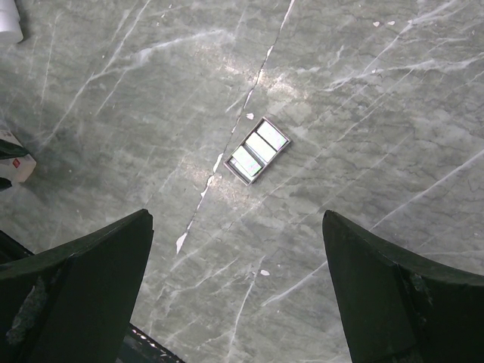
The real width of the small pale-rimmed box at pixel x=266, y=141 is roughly 3.0 centimeters.
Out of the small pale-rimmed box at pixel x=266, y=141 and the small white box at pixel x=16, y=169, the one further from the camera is the small white box.
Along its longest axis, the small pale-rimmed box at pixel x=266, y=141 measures 5.5 centimeters.
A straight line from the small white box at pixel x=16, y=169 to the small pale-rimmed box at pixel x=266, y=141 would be 28.0 centimeters long.
